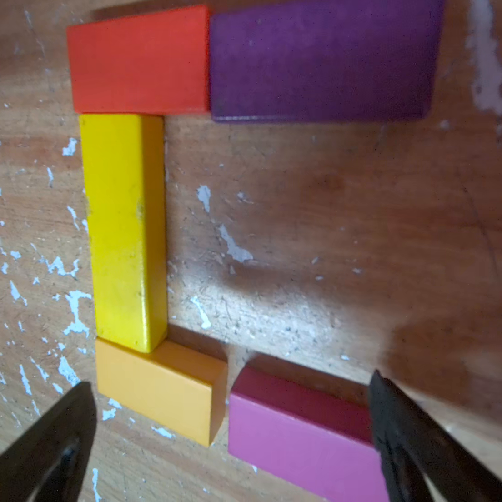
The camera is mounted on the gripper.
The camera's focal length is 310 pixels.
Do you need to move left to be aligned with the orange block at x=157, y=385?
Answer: yep
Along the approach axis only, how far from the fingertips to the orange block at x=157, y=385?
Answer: 2.4 cm
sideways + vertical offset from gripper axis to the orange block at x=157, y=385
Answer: 3.3 cm left, then 2.7 cm down
